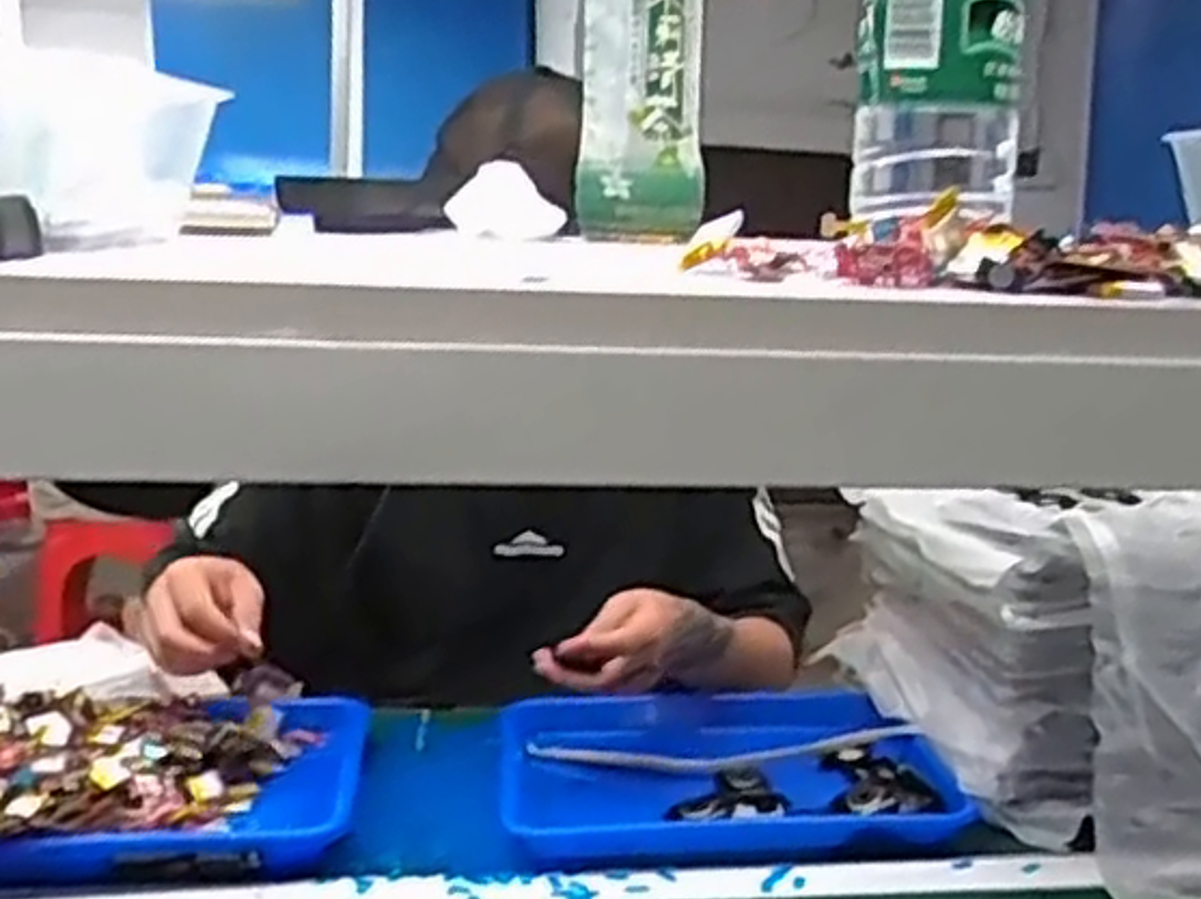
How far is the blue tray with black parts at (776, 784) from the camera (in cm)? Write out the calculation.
Endpoints: (498, 797), (957, 781)
Physical span ≈ 32.8 cm
Span in the image = sqrt((957 - 498)^2 + (797 - 781)^2) = 459 px
Focal length ≈ 1350 px
Depth = focal length * physical span / span in the image = 1350 * 32.8 / 459 = 96.5 cm
